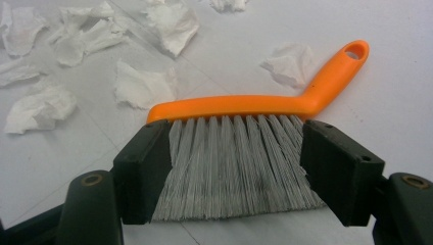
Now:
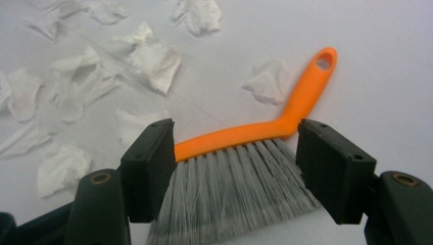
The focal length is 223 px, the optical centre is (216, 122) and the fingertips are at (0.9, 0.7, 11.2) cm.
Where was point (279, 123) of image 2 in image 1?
[299, 100]
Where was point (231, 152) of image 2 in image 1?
[238, 121]
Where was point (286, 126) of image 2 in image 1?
[306, 104]
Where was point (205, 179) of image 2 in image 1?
[203, 143]
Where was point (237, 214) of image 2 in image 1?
[234, 190]
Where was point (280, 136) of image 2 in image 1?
[299, 113]
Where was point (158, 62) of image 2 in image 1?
[174, 22]
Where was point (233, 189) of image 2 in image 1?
[234, 161]
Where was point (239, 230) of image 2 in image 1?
[234, 209]
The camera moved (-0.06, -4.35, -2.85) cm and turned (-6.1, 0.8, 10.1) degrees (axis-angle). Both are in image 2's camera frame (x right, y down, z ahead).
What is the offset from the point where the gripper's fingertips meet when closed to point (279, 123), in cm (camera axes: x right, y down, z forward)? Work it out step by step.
Match in image 1: (299, 100)
Lens distortion: small
Without the rotation = (299, 100) rotated by (6.1, -0.8, -10.1) degrees = (290, 62)
Parallax in y = 62 − 123 = -61 px
Pixels from centre = 62 − 122 = -60 px
Depth = (focal length × move down − pixels from centre × move ahead) ÷ parallax = (223 × (-4.35) − (-60) × (-2.85)) ÷ (-61) = (-970.05 − 171) ÷ (-61) = -1141.05 ÷ (-61) = 18.7 cm
Right of the camera = (x − centre x) × depth ÷ focal length = (279 − 216) × 18.7 ÷ 223 = 5.3 cm
Down from the camera = (y − centre y) × depth ÷ focal length = (123 − 122) × 18.7 ÷ 223 = 0.1 cm
From the fingertips = (right, down, depth) − fingertips = (5.3, 0.1, 18.7) − (0.9, 0.7, 11.2) = (4.4, -0.6, 7.5) cm
Between the fingers? no
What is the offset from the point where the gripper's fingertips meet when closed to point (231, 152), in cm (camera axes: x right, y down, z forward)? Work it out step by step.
Match in image 1: (238, 121)
Lens distortion: small
Without the rotation = (238, 121) rotated by (6.1, -0.8, -10.1) degrees = (232, 94)
Parallax in y = 94 − 152 = -58 px
Pixels from centre = 94 − 122 = -28 px
Depth = (focal length × move down − pixels from centre × move ahead) ÷ parallax = (223 × (-4.35) − (-28) × (-2.85)) ÷ (-58) = (-970.05 − 79.8) ÷ (-58) = -1049.85 ÷ (-58) = 18.1 cm
Right of the camera = (x − centre x) × depth ÷ focal length = (231 − 216) × 18.1 ÷ 223 = 1.2 cm
Down from the camera = (y − centre y) × depth ÷ focal length = (152 − 122) × 18.1 ÷ 223 = 2.4 cm
From the fingertips = (right, down, depth) − fingertips = (1.2, 2.4, 18.1) − (0.9, 0.7, 11.2) = (0.3, 1.7, 6.9) cm
Between the fingers? no
